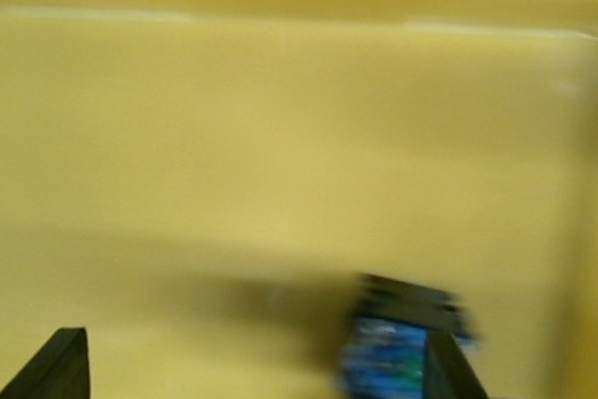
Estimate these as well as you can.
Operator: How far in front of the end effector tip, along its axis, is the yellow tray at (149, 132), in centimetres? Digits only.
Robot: 2.7
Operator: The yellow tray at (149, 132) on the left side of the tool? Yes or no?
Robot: yes
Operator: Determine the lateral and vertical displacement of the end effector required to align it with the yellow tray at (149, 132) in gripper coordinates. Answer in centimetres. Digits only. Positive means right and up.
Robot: -3.7, 5.8
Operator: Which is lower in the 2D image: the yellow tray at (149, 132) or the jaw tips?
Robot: the jaw tips
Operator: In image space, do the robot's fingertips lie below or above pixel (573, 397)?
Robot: above
